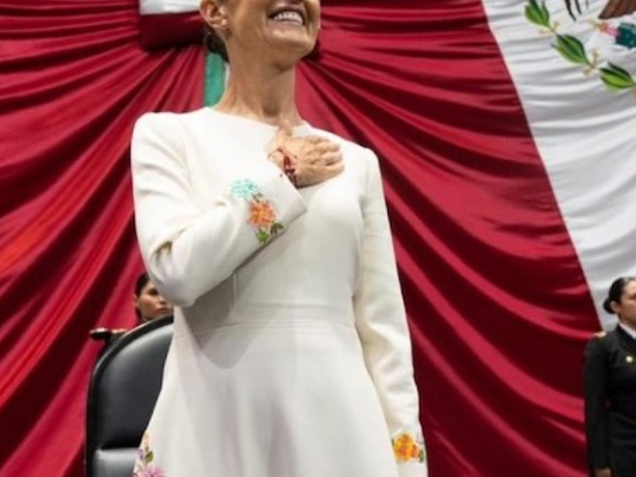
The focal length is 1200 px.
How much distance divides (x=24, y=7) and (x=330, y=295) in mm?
3203

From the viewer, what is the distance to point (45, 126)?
4055 mm

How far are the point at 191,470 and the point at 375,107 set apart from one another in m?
3.44

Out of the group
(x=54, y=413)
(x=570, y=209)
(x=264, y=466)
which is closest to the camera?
(x=264, y=466)

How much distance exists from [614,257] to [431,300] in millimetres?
822

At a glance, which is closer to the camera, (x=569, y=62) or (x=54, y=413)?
(x=54, y=413)

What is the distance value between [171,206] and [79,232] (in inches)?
114

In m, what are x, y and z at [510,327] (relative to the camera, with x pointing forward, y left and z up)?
(4.47, -0.71, -0.33)

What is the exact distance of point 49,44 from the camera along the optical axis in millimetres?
4105

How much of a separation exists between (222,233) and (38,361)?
2921 mm

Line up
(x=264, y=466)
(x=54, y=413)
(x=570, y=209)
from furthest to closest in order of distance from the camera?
(x=570, y=209) > (x=54, y=413) > (x=264, y=466)

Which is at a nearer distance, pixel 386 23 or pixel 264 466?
pixel 264 466

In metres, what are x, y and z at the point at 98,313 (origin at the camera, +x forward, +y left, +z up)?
(3.99, 0.73, -0.25)

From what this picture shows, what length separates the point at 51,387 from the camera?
3865 mm

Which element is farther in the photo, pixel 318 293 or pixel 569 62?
pixel 569 62

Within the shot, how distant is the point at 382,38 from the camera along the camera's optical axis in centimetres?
448

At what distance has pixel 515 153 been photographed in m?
4.64

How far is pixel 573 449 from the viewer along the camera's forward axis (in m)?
4.50

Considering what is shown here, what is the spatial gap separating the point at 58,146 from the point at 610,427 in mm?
2128

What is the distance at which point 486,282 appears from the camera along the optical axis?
14.7 ft

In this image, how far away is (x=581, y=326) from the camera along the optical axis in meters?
4.62

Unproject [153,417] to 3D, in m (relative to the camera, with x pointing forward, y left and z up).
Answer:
(1.12, 0.16, -0.17)

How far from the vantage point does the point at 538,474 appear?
4412mm
